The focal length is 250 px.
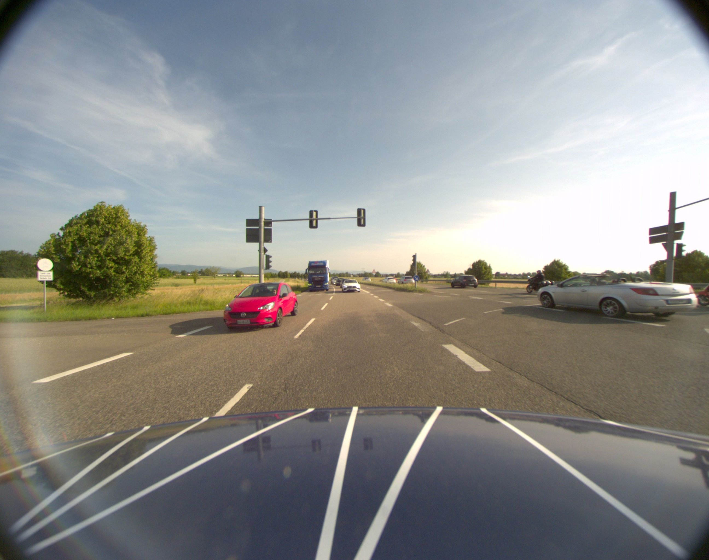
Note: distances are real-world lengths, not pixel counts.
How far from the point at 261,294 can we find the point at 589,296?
1141 centimetres

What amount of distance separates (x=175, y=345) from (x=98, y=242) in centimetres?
1399

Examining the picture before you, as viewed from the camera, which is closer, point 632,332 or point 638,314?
point 632,332

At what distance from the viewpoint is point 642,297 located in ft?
22.9

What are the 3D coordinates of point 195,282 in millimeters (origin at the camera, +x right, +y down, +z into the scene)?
(-39228, -84, 61106)

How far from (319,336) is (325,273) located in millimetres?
23416

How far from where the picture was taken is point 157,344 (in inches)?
280

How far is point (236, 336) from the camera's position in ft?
25.3

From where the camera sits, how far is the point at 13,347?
7096 mm

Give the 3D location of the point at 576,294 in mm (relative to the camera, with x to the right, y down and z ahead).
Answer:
(7955, 441, 8980)

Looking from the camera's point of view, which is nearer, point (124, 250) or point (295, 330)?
point (295, 330)

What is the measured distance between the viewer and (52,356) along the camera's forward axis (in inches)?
246

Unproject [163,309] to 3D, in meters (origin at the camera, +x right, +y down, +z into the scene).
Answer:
(-10.63, 1.48, 13.74)

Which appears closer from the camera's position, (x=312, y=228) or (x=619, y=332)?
(x=619, y=332)

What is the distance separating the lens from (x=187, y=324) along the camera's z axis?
10212 millimetres

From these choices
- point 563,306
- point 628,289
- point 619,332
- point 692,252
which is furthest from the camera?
point 692,252

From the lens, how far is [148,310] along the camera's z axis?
1330 centimetres

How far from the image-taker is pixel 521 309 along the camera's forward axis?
11.2 m

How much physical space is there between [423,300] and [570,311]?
7.72 meters

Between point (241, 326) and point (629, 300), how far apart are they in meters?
11.4

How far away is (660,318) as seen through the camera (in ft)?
21.4

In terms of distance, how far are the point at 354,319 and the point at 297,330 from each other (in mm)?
2610

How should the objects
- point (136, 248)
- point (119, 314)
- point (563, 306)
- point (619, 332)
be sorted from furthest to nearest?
1. point (136, 248)
2. point (119, 314)
3. point (563, 306)
4. point (619, 332)
